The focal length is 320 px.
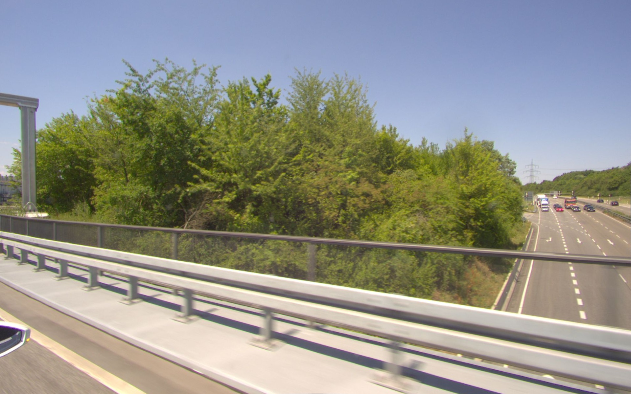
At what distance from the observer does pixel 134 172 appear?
67.1 feet

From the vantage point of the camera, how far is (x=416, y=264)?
18.7 meters

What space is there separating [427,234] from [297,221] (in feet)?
28.4

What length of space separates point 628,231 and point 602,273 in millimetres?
37095

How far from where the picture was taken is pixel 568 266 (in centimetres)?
3432

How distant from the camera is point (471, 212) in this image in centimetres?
2454

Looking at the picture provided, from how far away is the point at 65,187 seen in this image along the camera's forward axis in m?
24.6

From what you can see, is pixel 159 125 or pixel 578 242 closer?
pixel 159 125

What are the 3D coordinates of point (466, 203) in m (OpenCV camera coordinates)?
(11.63, 0.01, 24.90)

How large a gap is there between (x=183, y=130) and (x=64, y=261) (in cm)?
1143

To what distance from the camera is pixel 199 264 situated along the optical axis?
1485 cm

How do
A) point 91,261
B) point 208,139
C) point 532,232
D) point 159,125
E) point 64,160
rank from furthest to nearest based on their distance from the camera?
point 532,232
point 64,160
point 208,139
point 159,125
point 91,261

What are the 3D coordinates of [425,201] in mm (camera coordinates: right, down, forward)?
(8077, -88, 23877)

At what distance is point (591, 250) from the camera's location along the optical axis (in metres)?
42.3

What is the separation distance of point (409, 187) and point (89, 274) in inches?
768

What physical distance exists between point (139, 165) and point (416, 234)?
16.8 m

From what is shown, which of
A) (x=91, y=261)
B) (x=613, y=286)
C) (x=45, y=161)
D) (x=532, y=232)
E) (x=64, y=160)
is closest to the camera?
(x=91, y=261)

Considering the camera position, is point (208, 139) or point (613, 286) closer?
point (208, 139)

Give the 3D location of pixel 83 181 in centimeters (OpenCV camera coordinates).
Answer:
(-1798, -159, 2499)

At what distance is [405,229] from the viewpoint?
20.1 meters

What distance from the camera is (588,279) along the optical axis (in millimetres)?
29195

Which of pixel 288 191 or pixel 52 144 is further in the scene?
pixel 52 144

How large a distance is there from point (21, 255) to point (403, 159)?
26465 mm
